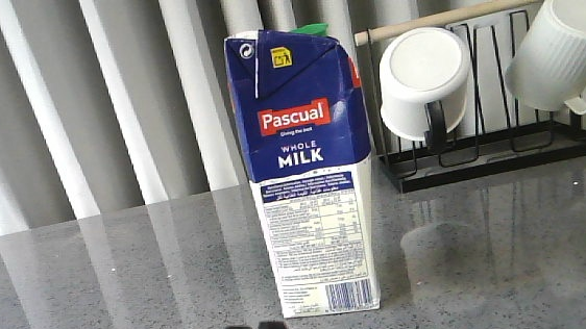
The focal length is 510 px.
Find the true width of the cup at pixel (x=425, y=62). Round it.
9 centimetres
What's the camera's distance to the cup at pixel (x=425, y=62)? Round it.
52 centimetres
